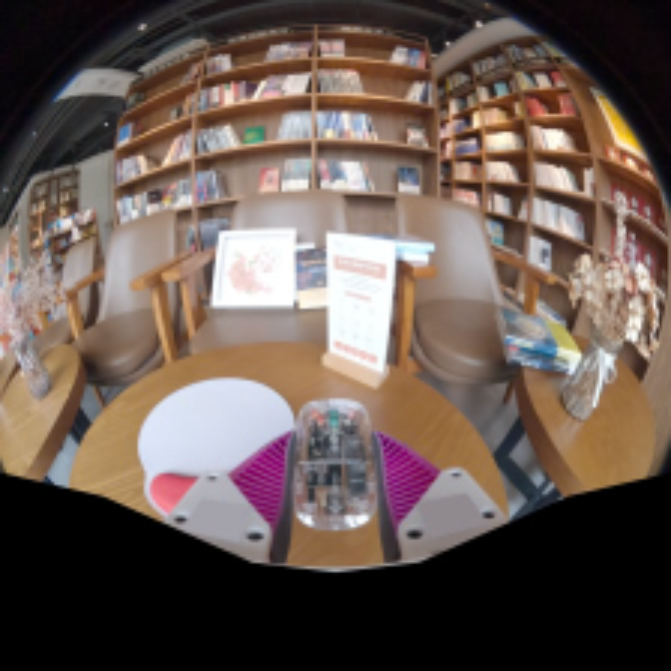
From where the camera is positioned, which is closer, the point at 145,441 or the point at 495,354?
the point at 145,441

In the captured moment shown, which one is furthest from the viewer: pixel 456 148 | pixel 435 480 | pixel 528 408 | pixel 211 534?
pixel 456 148

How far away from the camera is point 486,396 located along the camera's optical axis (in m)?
1.148

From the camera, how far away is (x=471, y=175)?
8.438ft

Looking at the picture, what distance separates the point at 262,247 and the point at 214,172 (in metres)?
1.208

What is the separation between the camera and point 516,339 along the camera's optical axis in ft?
1.446

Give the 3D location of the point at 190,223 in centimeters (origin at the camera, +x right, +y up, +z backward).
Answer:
(-122.3, 93.5, -181.4)

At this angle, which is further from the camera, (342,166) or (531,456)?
(342,166)

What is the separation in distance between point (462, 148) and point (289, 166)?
2586 millimetres

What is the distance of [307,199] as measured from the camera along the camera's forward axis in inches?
36.30

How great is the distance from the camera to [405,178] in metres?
1.666

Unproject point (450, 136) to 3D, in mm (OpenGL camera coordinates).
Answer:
(1664, 2859, -2661)

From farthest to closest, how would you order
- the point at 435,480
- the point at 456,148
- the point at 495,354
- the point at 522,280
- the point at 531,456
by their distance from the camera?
the point at 456,148 → the point at 522,280 → the point at 531,456 → the point at 495,354 → the point at 435,480

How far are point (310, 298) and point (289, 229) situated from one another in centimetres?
29.5

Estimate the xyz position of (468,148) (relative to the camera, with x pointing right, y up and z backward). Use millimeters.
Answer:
(1702, 2377, -2358)

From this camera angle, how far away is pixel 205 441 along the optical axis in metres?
0.291

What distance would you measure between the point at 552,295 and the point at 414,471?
2.581m

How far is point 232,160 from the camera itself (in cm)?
163.1

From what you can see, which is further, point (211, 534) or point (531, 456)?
point (531, 456)

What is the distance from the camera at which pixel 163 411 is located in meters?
0.326

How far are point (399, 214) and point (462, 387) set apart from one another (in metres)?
0.895

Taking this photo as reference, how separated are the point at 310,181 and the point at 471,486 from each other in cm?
189.1

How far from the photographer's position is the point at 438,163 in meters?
1.483
